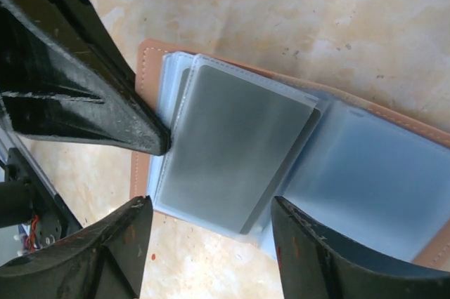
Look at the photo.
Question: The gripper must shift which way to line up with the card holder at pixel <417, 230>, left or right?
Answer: Right

